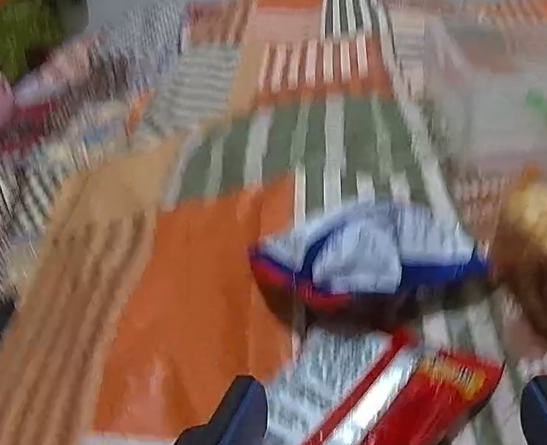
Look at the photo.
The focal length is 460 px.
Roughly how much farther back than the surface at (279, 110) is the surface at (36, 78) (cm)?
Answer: 63.0 centimetres.
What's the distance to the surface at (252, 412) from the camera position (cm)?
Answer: 10.1 centimetres.
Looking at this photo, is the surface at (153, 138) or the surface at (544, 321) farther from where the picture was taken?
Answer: The surface at (153, 138).
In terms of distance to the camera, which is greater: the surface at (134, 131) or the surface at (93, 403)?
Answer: The surface at (134, 131).
